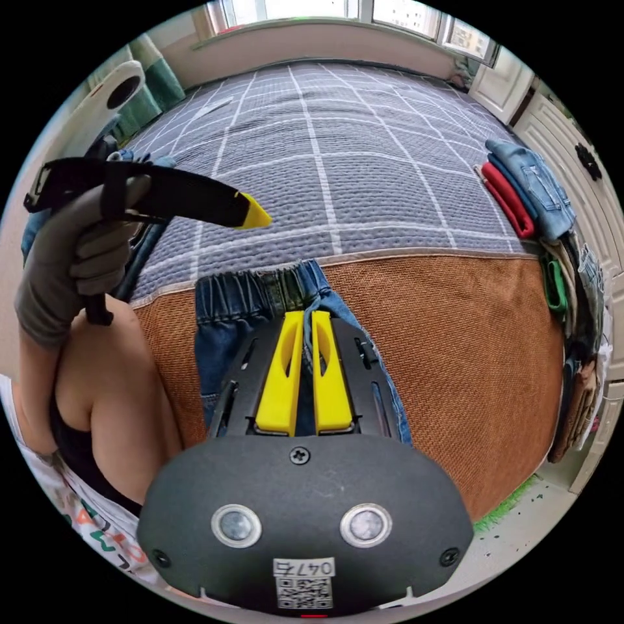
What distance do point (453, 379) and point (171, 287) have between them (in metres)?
0.432

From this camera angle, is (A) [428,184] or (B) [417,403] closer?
(B) [417,403]

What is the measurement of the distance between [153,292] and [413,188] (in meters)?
0.480

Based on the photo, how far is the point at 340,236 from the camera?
23.6 centimetres

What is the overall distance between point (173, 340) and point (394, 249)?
0.335 meters

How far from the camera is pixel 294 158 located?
0.261 meters

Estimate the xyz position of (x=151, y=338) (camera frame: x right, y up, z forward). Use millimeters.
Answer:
(-244, -32, 206)

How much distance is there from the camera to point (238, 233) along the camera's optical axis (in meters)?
0.230

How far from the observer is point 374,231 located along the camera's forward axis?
0.785 feet

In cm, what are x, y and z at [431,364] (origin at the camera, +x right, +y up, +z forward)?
(15.9, -6.5, 21.3)

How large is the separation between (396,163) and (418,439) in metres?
0.487

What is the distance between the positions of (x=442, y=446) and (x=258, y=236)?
41.3cm

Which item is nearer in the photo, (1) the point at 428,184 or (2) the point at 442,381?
(2) the point at 442,381

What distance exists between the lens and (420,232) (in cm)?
24.1

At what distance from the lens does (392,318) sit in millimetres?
222

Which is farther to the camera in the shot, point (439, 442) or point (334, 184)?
point (334, 184)

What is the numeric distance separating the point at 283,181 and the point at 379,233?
0.178 metres

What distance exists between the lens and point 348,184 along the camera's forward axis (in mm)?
252

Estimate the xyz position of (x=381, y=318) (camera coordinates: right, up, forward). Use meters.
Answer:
(0.085, -0.001, 0.222)

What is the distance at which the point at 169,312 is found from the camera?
0.694 ft

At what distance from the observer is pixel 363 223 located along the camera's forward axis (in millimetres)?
241
